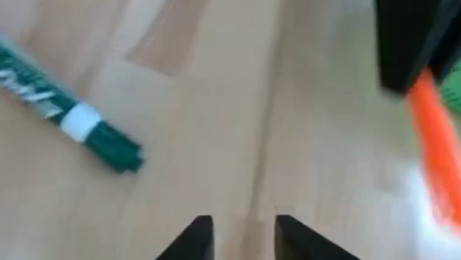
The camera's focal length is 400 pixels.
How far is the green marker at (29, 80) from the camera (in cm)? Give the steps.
Real size ≈ 1.5 cm
Endpoints: (19, 95), (39, 68)
Size in the image = √((39 − 19)² + (95 − 68)²) = 34 px
Distance from the camera = focal length × real size ÷ size in the image = 400 × 1.5 ÷ 34 = 17.6 cm
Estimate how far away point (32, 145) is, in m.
0.187
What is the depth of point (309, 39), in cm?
27.7
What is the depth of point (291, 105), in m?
0.253
